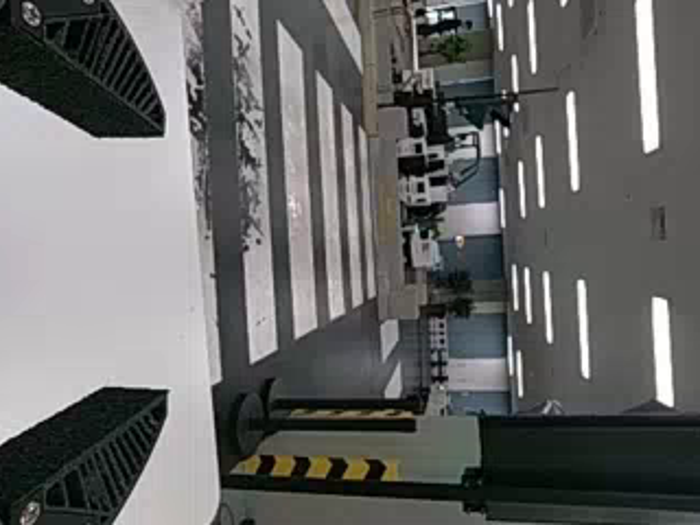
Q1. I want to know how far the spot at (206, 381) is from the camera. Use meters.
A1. 0.71

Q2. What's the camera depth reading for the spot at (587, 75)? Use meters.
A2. 5.37

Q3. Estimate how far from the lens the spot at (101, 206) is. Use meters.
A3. 0.52

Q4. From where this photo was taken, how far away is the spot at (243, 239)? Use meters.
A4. 2.59

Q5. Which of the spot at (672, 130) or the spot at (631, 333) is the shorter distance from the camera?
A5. spot at (672, 130)

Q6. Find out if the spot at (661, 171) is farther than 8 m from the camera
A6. nope

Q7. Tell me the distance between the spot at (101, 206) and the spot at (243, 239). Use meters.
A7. 2.09

